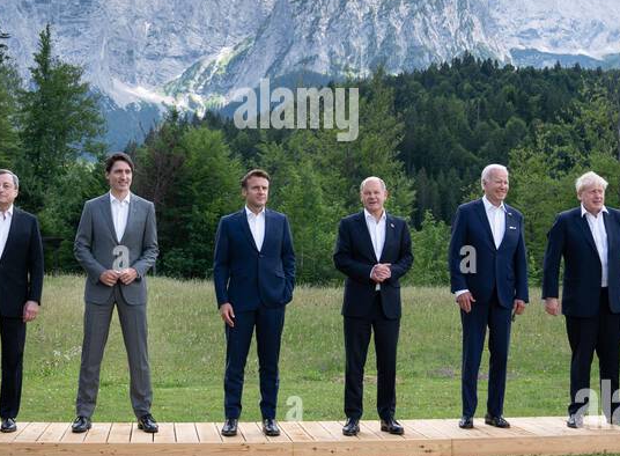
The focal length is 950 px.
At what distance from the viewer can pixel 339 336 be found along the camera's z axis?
70.7ft

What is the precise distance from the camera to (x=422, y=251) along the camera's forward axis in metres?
52.2

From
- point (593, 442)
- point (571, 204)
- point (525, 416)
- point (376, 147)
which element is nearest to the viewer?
point (593, 442)

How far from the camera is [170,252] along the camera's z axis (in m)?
57.6

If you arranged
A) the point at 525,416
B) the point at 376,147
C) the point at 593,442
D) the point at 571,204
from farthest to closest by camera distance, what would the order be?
the point at 376,147
the point at 571,204
the point at 525,416
the point at 593,442

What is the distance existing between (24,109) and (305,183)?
63.2 feet

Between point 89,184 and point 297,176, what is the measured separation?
13.6 meters

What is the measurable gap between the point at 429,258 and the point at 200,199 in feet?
49.4

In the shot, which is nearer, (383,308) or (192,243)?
(383,308)

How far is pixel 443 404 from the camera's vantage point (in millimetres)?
13576

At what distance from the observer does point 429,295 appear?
97.9 ft

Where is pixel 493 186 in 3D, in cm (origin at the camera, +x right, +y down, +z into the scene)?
(188, -43, 979)

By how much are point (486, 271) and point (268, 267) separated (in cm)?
222

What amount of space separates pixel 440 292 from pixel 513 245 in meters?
22.4

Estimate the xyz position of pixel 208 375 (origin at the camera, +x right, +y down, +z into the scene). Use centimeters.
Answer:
(-178, 257, 1692)

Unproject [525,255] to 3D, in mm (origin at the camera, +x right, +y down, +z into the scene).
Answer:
(2194, 269, 9777)

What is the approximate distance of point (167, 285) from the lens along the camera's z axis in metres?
33.6

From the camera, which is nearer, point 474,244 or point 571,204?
point 474,244

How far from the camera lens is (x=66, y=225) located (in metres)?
53.3

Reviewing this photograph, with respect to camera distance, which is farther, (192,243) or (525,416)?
(192,243)

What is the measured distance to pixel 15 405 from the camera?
9.51 meters

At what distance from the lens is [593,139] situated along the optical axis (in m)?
50.0

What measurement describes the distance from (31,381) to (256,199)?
827 centimetres
